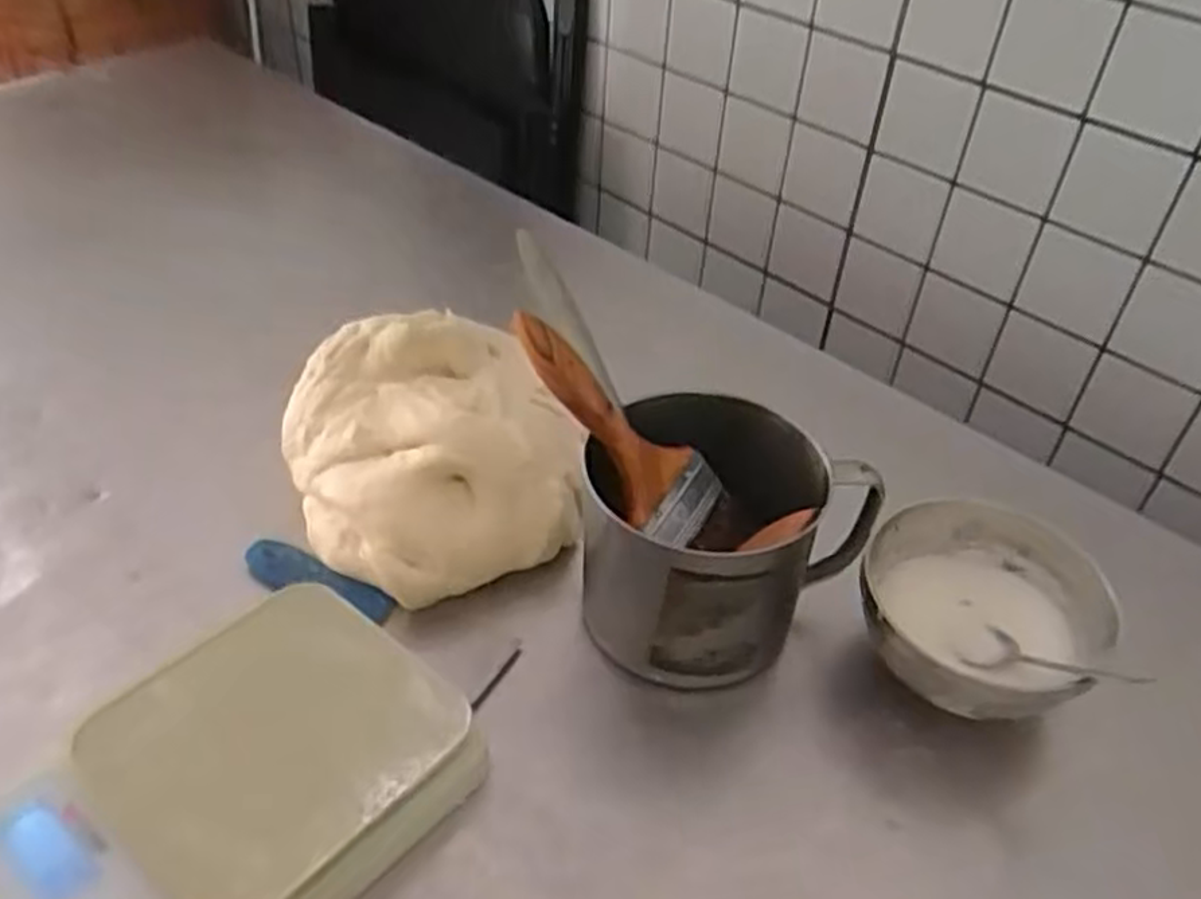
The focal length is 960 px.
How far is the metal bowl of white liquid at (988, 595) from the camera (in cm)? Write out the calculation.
Edge pixels: (861, 606), (1119, 606)
Physical size ≈ 13.8 cm
Size in the image = 1119 - 861 = 258 px
Distance = focal length * physical size / size in the image = 960 * 13.8 / 258 = 51.3 cm
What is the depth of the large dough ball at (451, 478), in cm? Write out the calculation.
Edge pixels: (279, 434), (587, 434)
Physical size ≈ 18.9 cm
Size in the image = 587 - 279 = 308 px
Distance = focal length * physical size / size in the image = 960 * 18.9 / 308 = 58.9 cm
